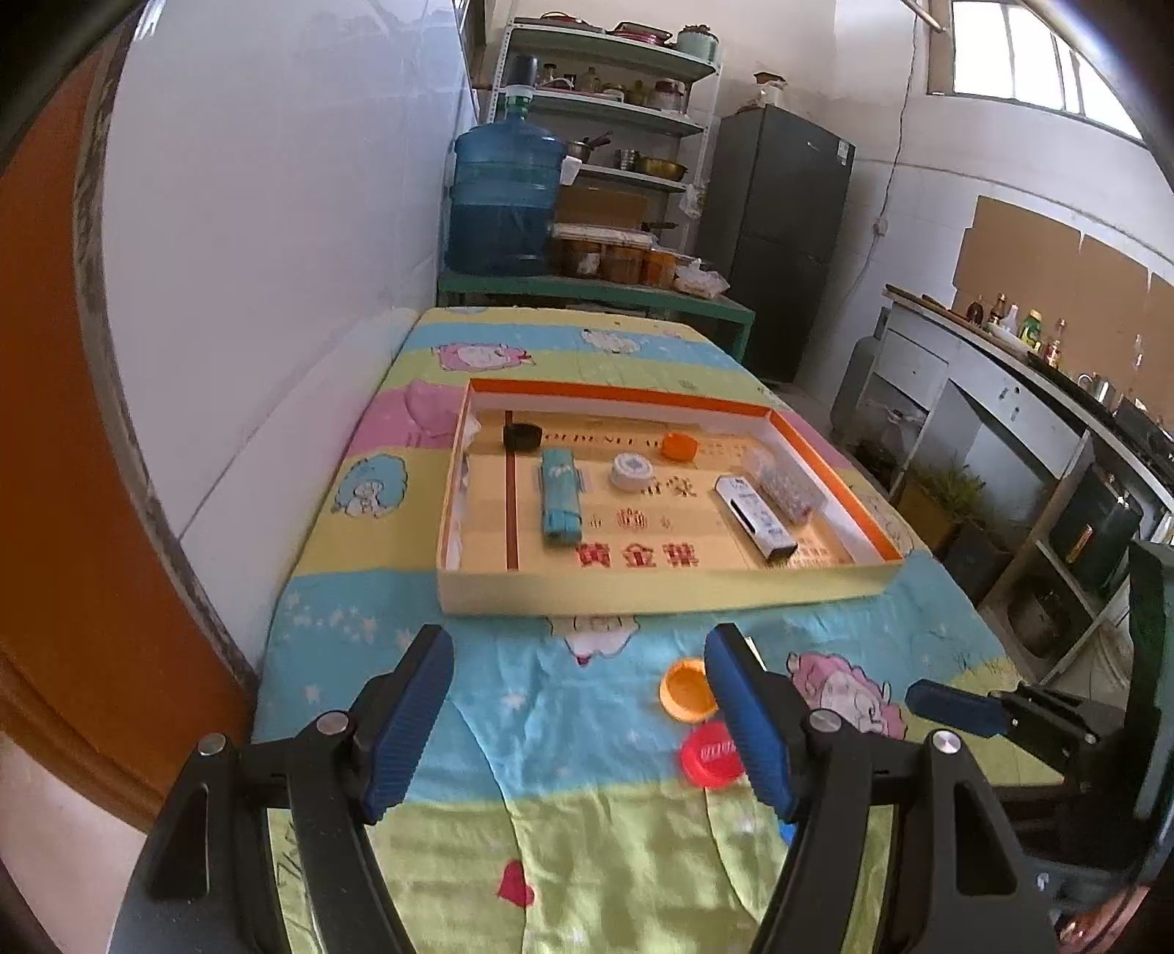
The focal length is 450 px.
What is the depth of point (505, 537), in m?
0.265
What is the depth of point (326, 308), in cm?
26.5
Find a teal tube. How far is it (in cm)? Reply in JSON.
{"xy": [560, 495], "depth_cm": 28.1}
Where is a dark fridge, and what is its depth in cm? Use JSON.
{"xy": [778, 235], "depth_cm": 169.0}
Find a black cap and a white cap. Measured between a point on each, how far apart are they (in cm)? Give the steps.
Black cap: pixel (521, 436), depth ≈ 33.1 cm
White cap: pixel (630, 470), depth ≈ 31.3 cm
Offset across the image ≈ 8.4 cm
Depth offset = 33.1 − 31.3 = 1.8 cm
Distance = √(offset across the image² + depth offset²) = √(8.4² + 1.8²) = 8.6 cm
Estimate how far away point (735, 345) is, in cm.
113.5
